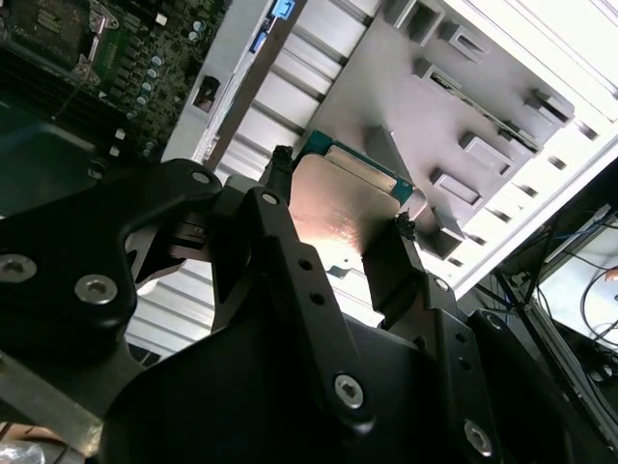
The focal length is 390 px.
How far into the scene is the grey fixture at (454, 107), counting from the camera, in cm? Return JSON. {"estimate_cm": 37.5}
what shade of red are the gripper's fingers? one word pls Black
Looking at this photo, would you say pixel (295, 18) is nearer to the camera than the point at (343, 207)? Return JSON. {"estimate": false}
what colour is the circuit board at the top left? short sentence The circuit board is dark green.
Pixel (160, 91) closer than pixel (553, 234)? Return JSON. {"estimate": true}
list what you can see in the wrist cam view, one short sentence A robot gripper holding a processor chip, a metal computer chassis, a circuit board and some cables.
